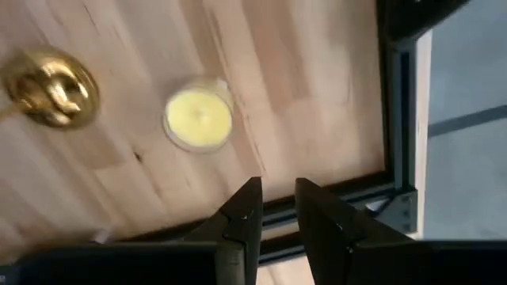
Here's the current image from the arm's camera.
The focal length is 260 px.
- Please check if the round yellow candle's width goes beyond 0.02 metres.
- yep
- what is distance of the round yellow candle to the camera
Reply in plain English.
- Approximately 0.191 metres.
